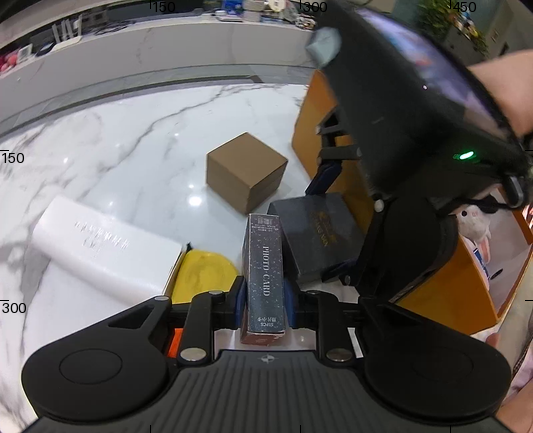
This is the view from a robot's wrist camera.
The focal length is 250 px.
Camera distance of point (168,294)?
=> 16.6cm
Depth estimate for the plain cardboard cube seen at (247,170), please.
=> 21.7cm
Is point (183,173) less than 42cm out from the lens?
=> yes
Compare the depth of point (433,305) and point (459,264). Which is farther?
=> point (433,305)
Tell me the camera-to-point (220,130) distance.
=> 31.2cm
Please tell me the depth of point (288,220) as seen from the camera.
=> 20.7cm
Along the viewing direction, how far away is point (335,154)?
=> 18.4cm
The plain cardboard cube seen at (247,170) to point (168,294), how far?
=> 12.3cm
